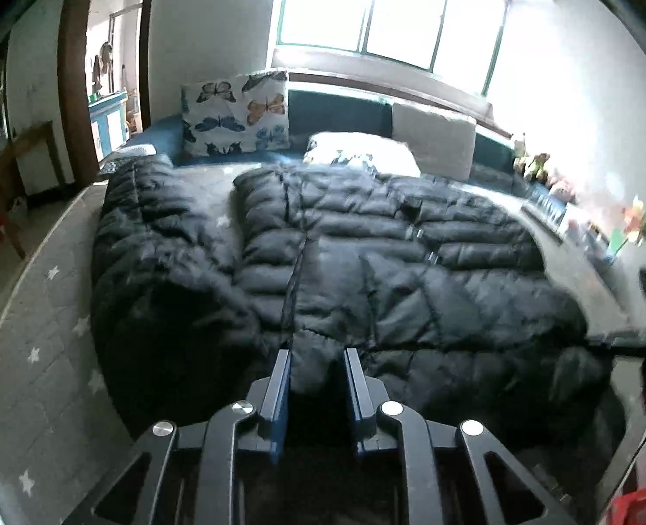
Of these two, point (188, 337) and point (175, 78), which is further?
point (175, 78)

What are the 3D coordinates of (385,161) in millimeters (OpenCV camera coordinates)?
(278, -454, 1119)

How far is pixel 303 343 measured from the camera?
134mm

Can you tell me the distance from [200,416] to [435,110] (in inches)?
69.66

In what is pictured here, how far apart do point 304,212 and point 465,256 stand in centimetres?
16.9

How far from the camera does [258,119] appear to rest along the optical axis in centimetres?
123.3

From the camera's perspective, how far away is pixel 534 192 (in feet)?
4.52

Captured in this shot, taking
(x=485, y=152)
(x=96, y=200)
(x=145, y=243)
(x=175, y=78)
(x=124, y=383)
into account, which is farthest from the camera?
(x=485, y=152)

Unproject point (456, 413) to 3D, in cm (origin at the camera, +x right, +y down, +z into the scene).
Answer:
(8.0, 8.7, 12.5)

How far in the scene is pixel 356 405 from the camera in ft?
0.26

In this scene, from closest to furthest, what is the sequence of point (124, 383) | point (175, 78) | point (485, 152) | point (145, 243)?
point (124, 383) → point (145, 243) → point (175, 78) → point (485, 152)

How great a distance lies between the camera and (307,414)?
0.360 feet

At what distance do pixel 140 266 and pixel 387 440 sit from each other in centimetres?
18.4

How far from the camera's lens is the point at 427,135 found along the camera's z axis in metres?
1.37

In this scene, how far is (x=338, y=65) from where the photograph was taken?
1705 millimetres

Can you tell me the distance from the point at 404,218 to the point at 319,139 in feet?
3.61

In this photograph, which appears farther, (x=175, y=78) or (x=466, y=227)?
(x=175, y=78)

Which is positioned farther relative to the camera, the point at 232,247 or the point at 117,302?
the point at 232,247

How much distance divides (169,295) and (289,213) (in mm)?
135

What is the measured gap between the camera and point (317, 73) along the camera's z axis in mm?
1462

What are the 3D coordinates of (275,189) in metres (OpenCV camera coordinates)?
(-0.049, -0.077, 0.269)

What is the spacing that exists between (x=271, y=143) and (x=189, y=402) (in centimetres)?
141.0

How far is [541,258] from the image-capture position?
271 mm
